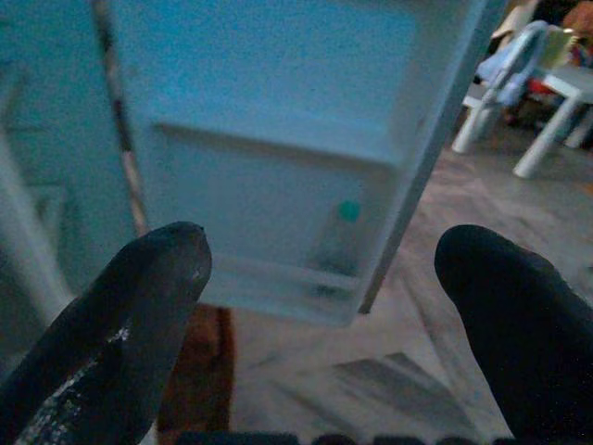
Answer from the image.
Which has more distance from the camera: the point at (411,320) or the point at (536,393)?

the point at (411,320)

Depth reading at the point at (530,254)? Roughly is fine.

3 inches

Need depth of the point at (494,247) from the camera. Roughly is fine.

3 inches

